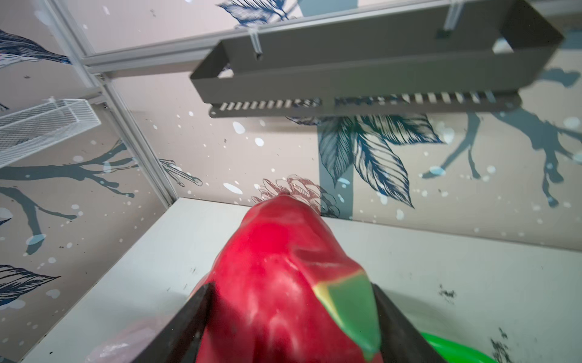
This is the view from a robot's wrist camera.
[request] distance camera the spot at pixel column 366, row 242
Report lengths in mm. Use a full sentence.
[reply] The camera sees the spot at pixel column 366, row 242 at a depth of 491 mm.
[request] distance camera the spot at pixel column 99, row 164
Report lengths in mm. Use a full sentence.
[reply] The camera sees the spot at pixel column 99, row 164 at a depth of 554 mm.
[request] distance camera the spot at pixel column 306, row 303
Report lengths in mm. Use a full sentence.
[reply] The camera sees the spot at pixel column 306, row 303 at a depth of 72 mm.
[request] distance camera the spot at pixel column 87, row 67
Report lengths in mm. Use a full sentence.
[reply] The camera sees the spot at pixel column 87, row 67 at a depth of 493 mm.
